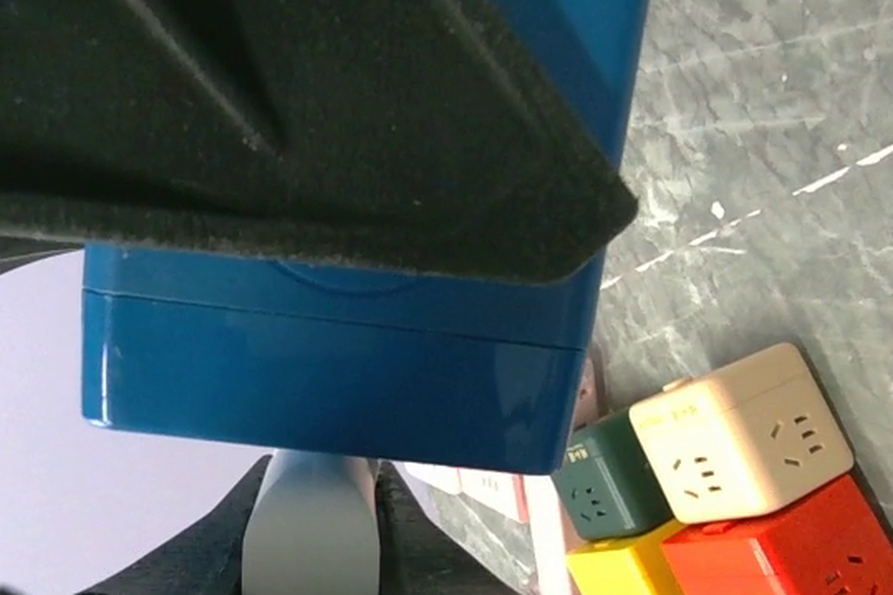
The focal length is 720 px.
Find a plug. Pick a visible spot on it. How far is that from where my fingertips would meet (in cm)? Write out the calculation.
Where the fingertips would meet: pixel (331, 471), depth ≈ 14.9 cm
Plug: pixel (741, 436), depth ≈ 27.6 cm
Ahead = object depth − fingertip depth = 27.6 − 14.9 = 12.7 cm
Right of the fingertips ≈ 15.3 cm
Down from the fingertips ≈ 0.2 cm
Straight-line distance = √(ahead² + right² + down²) = √(12.7² + 15.3² + 0.2²) = 19.9 cm
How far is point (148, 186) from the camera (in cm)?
6.8
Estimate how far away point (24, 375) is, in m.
0.635
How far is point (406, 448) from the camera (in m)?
0.085
